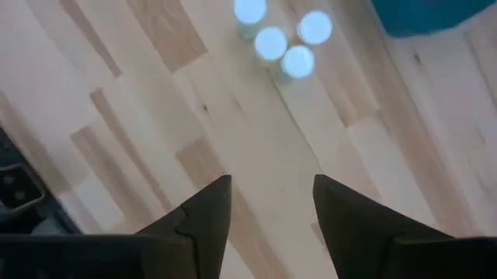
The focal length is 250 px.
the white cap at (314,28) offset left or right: 4.1 cm right
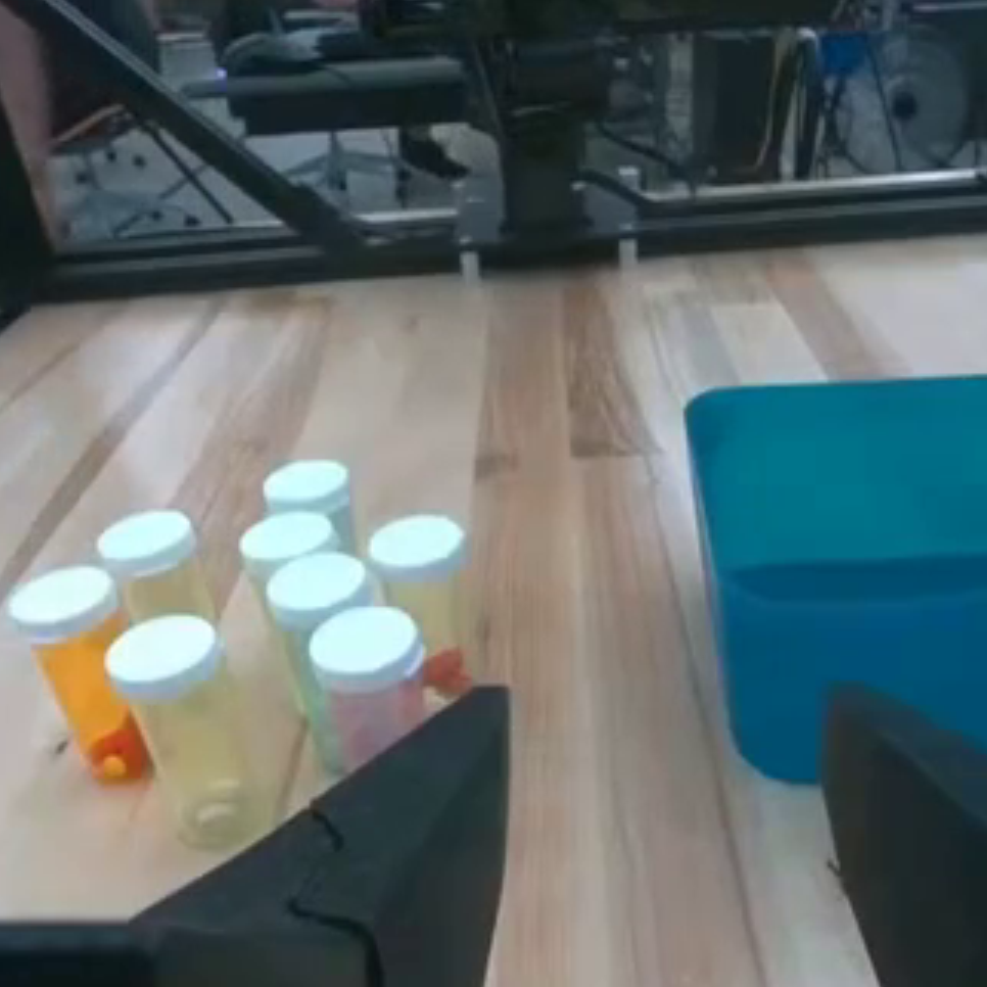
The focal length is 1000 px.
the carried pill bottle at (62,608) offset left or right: 14.7 cm left
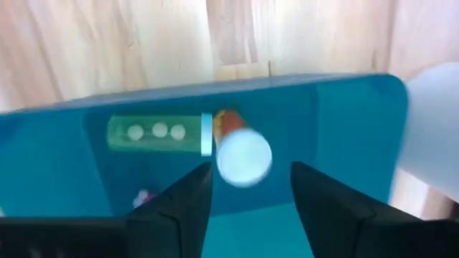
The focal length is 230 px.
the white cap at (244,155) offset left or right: 0.4 cm left
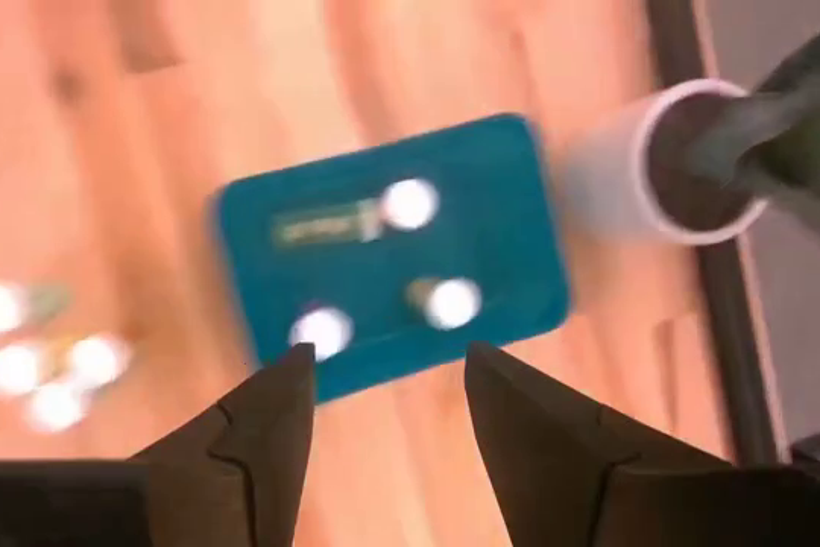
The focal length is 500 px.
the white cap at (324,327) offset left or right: 2.3 cm left
